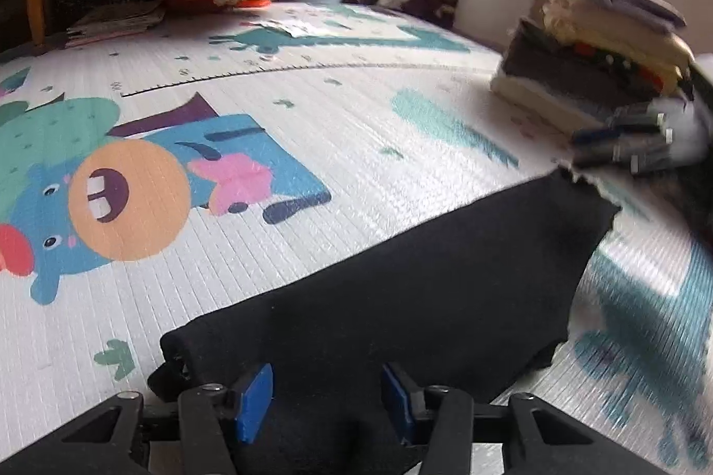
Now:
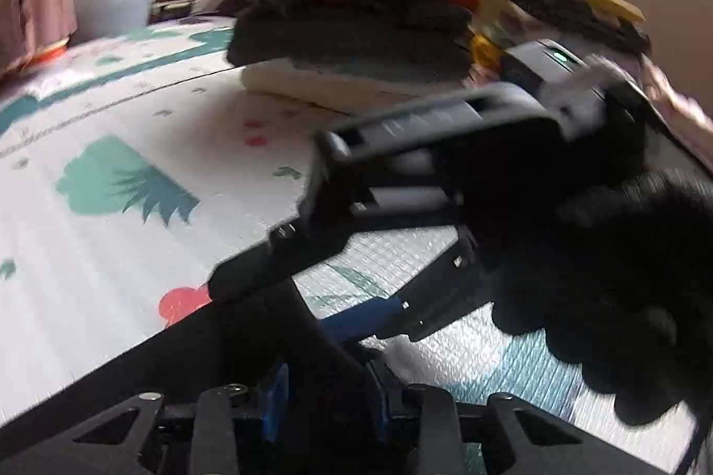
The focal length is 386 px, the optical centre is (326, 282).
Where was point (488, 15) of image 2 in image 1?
[665, 94]
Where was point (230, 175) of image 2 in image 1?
[505, 146]
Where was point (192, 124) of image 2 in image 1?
[456, 101]
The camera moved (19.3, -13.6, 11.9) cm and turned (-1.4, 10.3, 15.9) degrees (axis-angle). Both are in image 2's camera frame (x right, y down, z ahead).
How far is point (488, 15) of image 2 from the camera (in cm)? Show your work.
In image 1: (665, 94)
Lens distortion: too large to triangulate
Depth ≈ 35.6 cm
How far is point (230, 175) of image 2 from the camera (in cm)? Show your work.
In image 1: (505, 146)
Lens distortion: too large to triangulate
Depth ≈ 36.4 cm
